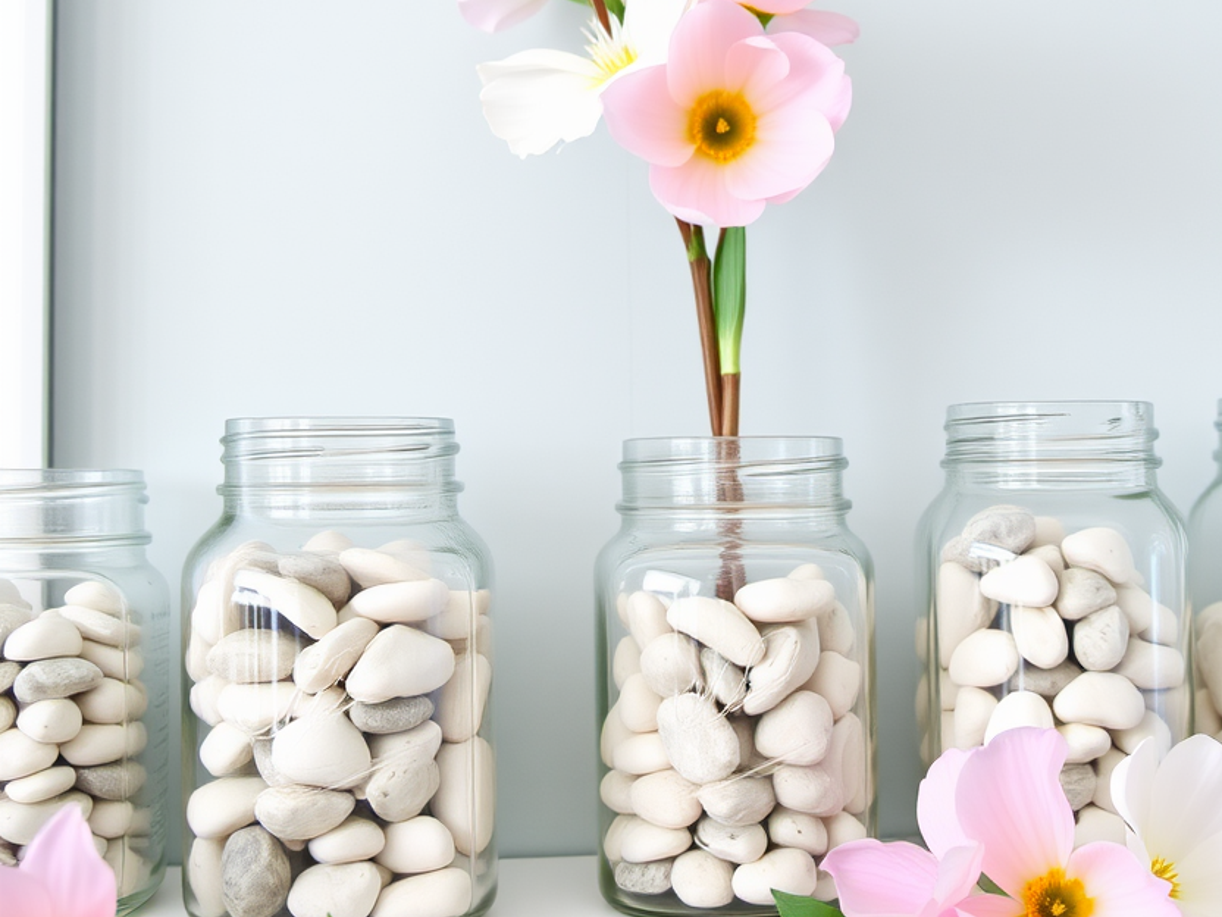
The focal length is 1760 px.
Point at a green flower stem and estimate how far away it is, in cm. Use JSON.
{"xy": [730, 318], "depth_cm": 51.1}
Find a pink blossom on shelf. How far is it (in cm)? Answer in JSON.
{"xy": [730, 116], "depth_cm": 48.6}
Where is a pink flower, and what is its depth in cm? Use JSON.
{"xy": [1058, 878], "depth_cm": 41.2}
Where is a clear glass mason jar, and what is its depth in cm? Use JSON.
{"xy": [337, 689], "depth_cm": 44.9}
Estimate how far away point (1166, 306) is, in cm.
57.8
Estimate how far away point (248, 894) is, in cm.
44.4
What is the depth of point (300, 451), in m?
0.484
